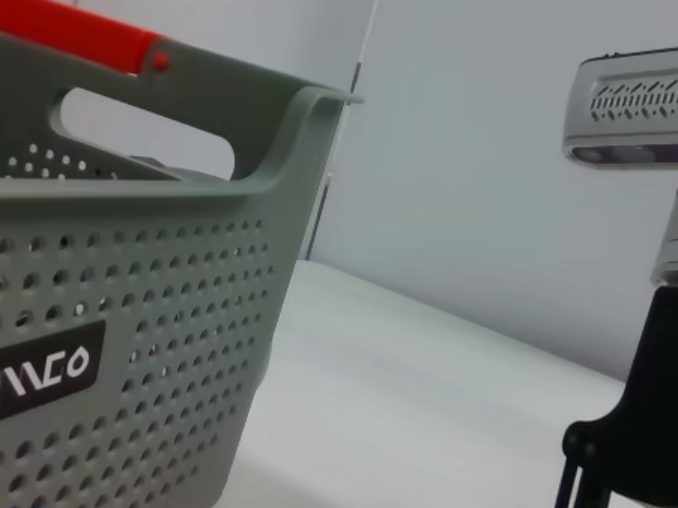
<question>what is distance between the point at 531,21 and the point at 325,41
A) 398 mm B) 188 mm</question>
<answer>B)</answer>
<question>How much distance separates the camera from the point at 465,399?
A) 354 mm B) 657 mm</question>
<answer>B)</answer>
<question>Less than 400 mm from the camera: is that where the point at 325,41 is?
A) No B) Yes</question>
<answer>A)</answer>
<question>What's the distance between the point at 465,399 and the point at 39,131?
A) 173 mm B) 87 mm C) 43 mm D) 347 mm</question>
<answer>D)</answer>
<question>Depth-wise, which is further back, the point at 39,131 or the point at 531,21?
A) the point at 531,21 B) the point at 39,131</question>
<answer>A)</answer>
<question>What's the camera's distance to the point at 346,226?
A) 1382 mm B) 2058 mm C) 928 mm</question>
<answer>C)</answer>
